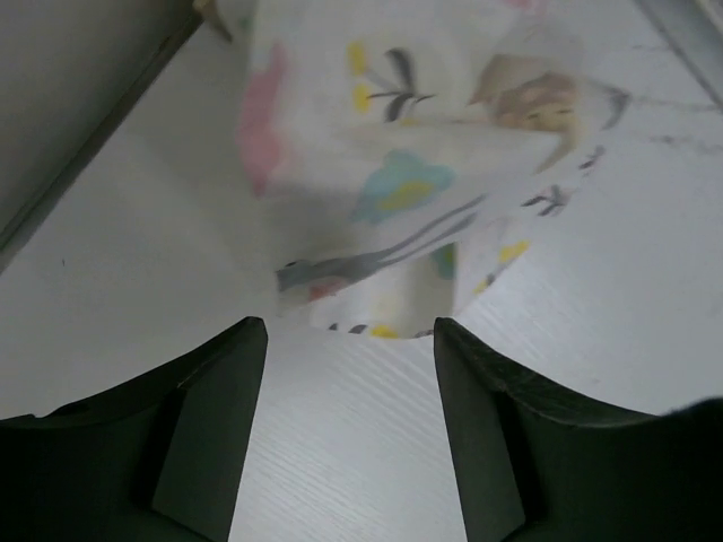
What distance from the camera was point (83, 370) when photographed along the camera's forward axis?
20.4 cm

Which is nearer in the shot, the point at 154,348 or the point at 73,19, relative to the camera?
the point at 73,19

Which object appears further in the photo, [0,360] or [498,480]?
[0,360]

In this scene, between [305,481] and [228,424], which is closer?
[228,424]

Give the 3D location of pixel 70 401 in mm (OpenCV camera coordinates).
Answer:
(-138, 58, 205)

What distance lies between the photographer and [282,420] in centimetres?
22.1

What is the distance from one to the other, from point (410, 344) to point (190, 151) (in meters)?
0.138

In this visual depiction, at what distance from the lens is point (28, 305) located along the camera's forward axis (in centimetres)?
19.6

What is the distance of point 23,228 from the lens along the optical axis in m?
0.190

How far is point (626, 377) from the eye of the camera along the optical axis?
24.4 cm

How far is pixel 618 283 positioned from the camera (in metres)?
0.234

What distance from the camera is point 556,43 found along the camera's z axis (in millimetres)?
208

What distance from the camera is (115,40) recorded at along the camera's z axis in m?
0.180

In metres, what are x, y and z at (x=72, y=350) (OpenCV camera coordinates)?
(-0.135, 0.034, 0.202)

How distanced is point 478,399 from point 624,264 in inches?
7.20

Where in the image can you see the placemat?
[395, 169]

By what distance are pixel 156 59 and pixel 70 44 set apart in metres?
0.031

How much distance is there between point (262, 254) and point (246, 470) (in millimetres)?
111
